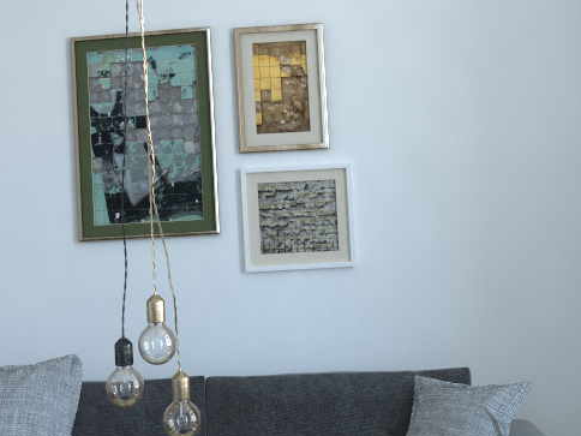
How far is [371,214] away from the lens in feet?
13.7

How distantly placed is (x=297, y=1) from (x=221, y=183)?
778 mm

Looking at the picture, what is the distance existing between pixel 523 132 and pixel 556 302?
66 cm

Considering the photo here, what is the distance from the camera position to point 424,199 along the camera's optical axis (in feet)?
13.7

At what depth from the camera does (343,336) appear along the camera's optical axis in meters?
4.17

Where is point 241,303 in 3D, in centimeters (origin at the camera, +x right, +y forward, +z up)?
(-19, 416, -33)

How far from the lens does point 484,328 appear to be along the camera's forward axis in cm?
417

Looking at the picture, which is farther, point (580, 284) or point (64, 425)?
point (580, 284)

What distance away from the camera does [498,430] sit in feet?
11.3

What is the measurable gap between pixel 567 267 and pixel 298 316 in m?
1.05

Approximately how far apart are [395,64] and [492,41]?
1.28 ft

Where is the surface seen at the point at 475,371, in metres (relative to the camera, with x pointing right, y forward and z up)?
(0.71, 4.18, -0.59)

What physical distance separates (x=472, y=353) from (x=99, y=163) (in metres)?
1.63

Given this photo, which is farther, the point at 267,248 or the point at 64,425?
the point at 267,248

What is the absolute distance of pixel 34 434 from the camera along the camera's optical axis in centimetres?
348

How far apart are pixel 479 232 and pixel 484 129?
0.40m

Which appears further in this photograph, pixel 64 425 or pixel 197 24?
pixel 197 24

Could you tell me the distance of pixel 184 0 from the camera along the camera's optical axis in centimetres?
415

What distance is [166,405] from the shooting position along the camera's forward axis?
3.77m

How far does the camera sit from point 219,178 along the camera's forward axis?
416cm

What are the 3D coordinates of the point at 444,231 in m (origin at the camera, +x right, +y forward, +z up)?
(0.60, 4.17, -0.05)
